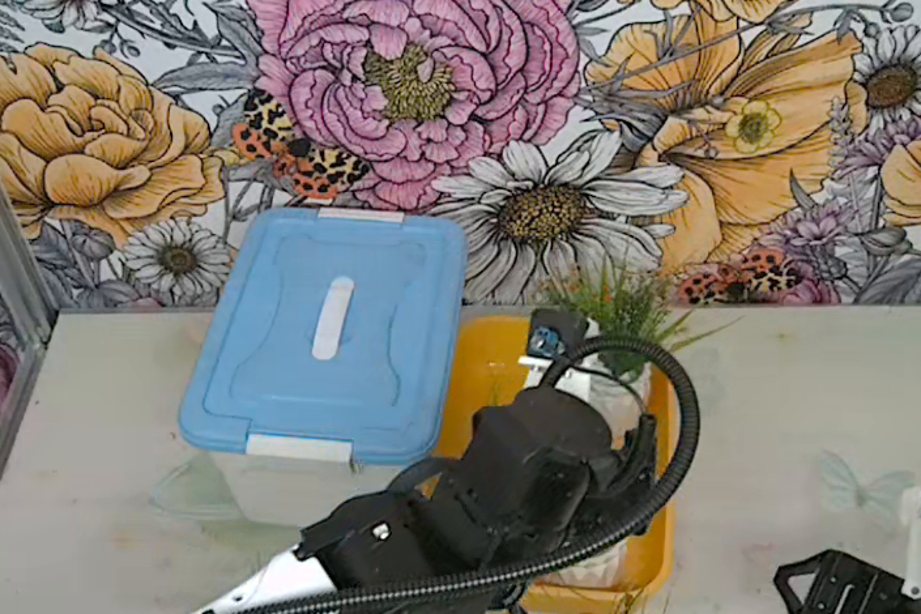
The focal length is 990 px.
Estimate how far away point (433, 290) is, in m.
1.018
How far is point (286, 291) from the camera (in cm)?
101.4
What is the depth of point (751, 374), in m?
1.167
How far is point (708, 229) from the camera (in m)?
1.195
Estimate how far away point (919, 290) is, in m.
1.272
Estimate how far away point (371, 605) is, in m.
0.465
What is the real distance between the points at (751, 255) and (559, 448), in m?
0.815
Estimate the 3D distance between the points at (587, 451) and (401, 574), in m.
0.113
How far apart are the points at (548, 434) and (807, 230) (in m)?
0.812
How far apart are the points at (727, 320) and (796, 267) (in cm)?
25.5
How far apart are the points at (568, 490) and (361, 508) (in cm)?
11.5
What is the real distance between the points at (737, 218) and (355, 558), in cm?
82.4
